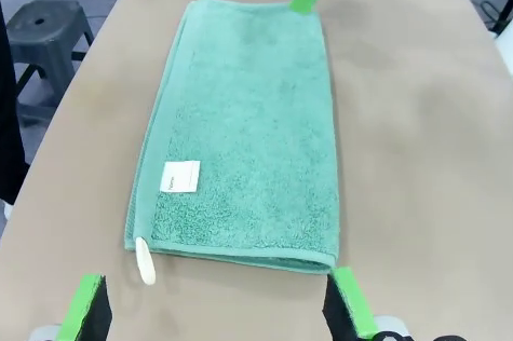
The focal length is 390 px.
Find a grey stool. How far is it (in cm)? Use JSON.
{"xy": [46, 22], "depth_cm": 118.4}
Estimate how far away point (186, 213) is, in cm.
30.9
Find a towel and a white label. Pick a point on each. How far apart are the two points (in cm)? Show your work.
Towel: at (245, 124), depth: about 36.7 cm
White label: at (180, 177), depth: about 32.9 cm
Gap in the image plane: about 7.6 cm
Depth gap = 36.7 - 32.9 = 3.8 cm
Straight-line distance = sqrt(gap in the image plane^2 + depth gap^2) = sqrt(7.6^2 + 3.8^2) = 8.5 cm
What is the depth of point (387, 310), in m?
0.281
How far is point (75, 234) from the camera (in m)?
0.302
